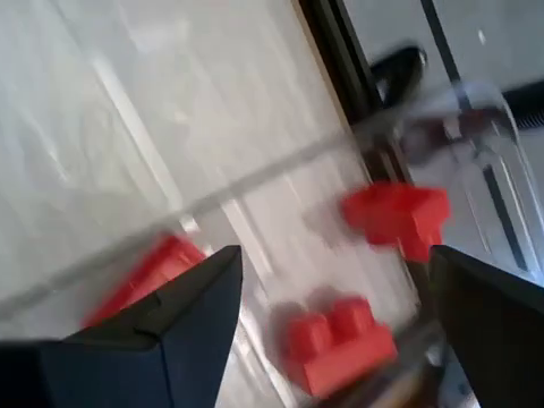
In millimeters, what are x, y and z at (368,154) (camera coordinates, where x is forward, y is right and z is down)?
(264, 71, -36)

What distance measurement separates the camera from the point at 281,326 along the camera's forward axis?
0.237m

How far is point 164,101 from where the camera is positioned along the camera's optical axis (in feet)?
0.705

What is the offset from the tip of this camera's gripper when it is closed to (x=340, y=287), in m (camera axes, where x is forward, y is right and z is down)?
(0.148, 0.030, 0.040)

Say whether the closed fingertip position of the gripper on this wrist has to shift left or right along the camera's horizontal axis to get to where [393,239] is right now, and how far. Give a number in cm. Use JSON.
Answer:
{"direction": "right", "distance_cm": 6.0}

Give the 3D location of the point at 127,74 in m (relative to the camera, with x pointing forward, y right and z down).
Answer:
(0.208, -0.079, -0.072)

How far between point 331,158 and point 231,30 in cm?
10.5

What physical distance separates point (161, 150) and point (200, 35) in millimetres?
74

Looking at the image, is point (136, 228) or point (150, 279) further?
point (136, 228)

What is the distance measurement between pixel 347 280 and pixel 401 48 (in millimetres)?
175

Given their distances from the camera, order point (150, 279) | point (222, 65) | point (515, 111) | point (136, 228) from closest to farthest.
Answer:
point (150, 279) → point (136, 228) → point (222, 65) → point (515, 111)

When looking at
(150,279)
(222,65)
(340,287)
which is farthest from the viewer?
(340,287)

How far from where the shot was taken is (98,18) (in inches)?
8.00

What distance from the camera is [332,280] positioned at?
0.253 meters

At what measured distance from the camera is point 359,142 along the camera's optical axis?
26.4 cm

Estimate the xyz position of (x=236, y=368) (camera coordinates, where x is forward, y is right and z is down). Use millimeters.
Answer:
(225, -21, 100)

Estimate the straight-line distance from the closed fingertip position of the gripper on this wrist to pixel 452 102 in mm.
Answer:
133

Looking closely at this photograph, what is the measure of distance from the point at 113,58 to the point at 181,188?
79 mm

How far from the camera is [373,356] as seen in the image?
0.233m

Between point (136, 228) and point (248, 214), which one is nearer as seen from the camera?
point (136, 228)

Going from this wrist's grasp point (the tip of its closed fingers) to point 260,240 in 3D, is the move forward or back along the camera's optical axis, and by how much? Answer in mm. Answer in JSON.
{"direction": "forward", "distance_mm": 128}

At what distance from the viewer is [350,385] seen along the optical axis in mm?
242

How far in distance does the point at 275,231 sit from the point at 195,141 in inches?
2.96

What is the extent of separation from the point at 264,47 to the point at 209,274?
197mm

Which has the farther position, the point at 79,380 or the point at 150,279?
the point at 150,279

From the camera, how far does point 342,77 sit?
25.6cm

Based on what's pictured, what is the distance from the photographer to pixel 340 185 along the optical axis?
259 mm
